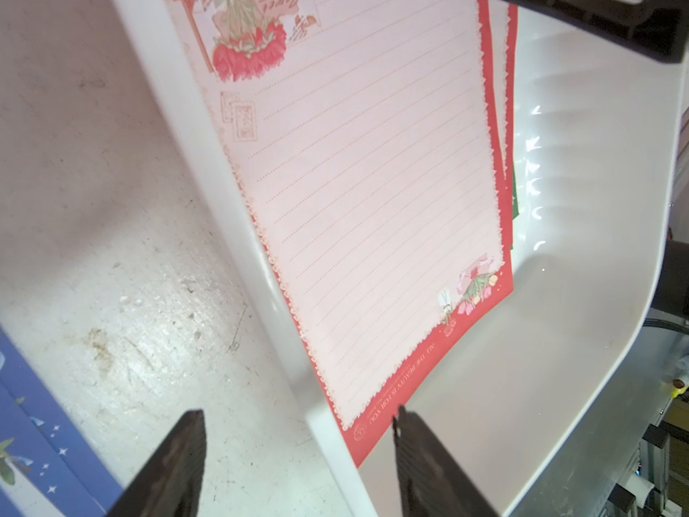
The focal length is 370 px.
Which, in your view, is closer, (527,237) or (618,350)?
(618,350)

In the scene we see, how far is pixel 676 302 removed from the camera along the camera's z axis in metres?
0.363

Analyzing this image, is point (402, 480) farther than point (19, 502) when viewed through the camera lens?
No

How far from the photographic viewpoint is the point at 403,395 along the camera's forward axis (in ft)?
0.819

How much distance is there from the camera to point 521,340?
0.910 ft

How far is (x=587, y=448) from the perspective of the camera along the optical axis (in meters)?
0.536

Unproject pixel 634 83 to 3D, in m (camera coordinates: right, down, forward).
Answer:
(0.155, -0.090, 0.215)

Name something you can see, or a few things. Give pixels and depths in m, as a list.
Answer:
- storage box (178, 89): 0.062 m

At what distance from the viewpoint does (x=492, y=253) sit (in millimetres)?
268

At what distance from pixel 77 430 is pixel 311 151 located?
0.140 metres

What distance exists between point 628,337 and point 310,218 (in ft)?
0.738

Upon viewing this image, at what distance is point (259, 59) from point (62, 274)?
0.102 meters

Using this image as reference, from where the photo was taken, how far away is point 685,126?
1.491 feet

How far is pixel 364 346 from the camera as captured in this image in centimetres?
21.5

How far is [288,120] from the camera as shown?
149 mm

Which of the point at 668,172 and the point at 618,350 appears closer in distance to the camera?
the point at 668,172

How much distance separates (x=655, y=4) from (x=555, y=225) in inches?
6.30

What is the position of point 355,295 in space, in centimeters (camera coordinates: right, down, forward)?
(0.4, 1.8, 20.0)
